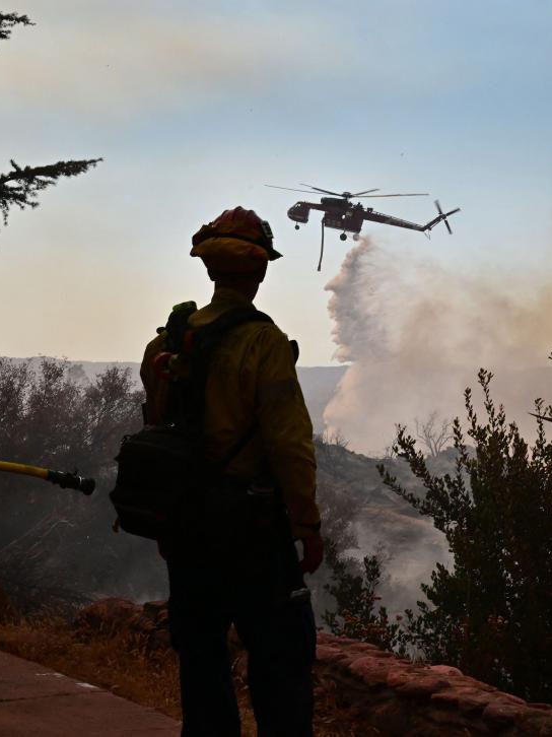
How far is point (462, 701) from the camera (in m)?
5.395
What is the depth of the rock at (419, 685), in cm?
568.4
